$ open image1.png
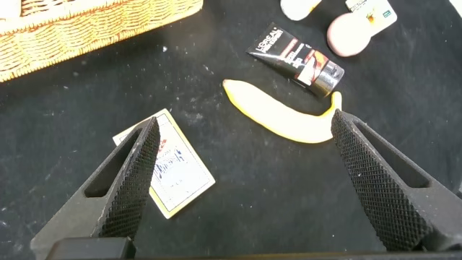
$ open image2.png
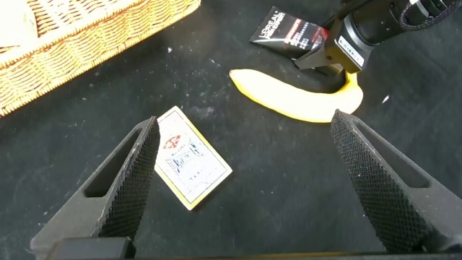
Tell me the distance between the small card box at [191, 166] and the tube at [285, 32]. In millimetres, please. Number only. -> 218
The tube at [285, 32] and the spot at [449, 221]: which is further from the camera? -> tube at [285, 32]
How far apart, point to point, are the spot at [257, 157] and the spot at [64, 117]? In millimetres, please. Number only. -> 217
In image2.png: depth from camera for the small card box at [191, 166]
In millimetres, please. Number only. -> 244
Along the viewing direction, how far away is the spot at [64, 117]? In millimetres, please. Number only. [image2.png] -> 247
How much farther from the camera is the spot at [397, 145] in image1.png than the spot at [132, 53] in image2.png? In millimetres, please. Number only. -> 97
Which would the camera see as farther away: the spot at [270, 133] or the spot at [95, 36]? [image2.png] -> spot at [270, 133]
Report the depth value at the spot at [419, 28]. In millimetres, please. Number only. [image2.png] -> 208
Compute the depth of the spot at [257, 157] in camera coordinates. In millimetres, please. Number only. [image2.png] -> 278
